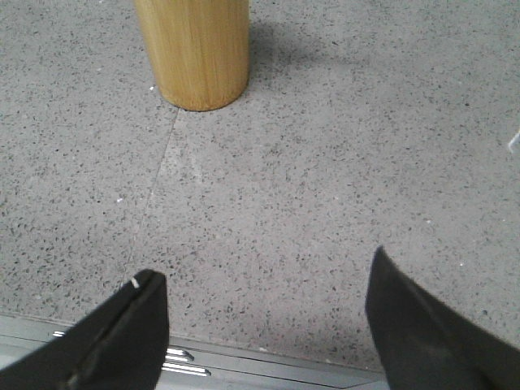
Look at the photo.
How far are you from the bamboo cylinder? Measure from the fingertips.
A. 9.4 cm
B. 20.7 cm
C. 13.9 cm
B.

